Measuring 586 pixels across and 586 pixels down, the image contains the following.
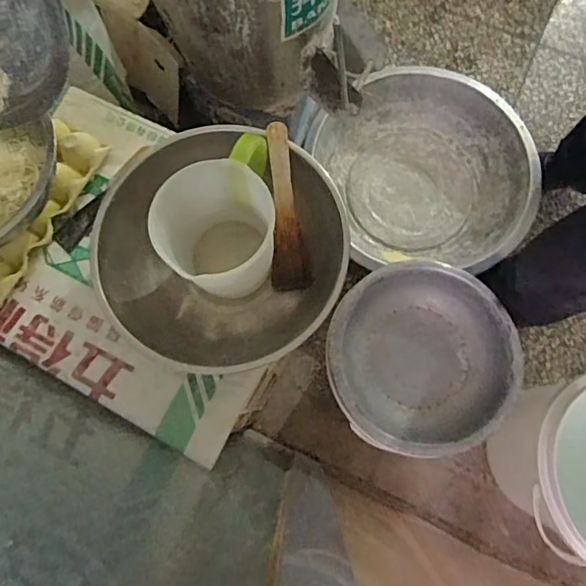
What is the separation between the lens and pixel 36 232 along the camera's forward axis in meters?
0.671

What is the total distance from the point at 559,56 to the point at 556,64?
0.027m

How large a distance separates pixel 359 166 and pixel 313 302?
2.417 feet

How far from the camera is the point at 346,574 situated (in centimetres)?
82.7

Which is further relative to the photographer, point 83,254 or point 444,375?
point 444,375

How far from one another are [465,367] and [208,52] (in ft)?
2.224

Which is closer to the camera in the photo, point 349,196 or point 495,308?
point 495,308

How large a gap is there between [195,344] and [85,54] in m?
0.639

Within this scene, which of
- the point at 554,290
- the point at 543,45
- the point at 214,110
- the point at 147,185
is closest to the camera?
the point at 147,185

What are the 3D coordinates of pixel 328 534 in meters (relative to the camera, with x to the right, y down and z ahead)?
(0.059, 0.383, 0.893)

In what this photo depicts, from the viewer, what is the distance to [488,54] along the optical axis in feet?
4.460

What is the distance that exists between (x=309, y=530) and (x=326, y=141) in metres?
0.827

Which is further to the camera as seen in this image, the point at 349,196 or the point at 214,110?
the point at 349,196

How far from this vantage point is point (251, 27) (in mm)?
738

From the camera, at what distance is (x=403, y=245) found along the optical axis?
1.251 m

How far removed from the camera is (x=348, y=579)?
820mm

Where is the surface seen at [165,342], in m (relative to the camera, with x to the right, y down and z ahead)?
(-0.143, 0.053, 0.605)

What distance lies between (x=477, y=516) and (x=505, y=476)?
0.351 ft

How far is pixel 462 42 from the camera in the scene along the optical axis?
1.371 metres

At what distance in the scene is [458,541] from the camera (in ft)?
3.674

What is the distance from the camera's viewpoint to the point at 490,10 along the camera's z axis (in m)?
1.383

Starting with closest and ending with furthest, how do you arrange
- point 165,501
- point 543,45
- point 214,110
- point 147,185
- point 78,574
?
point 78,574, point 165,501, point 147,185, point 214,110, point 543,45

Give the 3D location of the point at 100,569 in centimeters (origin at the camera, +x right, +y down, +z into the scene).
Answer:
(-12.6, 17.8, 36.8)
